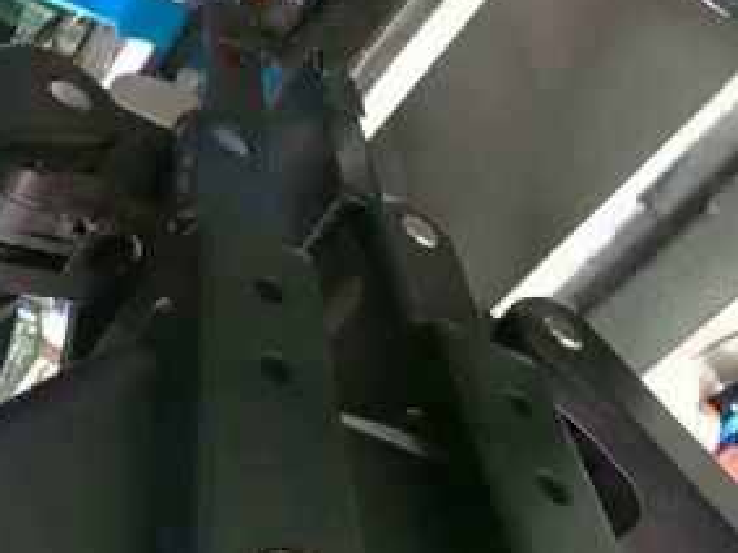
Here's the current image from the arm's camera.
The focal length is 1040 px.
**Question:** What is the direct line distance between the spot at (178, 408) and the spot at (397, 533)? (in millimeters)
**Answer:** 21 mm.

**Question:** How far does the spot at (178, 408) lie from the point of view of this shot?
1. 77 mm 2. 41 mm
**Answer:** 1

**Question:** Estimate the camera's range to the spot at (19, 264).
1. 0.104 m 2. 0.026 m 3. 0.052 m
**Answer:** 1

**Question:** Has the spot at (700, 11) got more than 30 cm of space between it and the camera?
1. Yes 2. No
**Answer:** 2

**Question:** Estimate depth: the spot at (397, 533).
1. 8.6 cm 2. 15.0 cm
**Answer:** 1

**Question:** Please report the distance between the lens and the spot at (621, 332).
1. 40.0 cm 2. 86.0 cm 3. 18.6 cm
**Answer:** 3

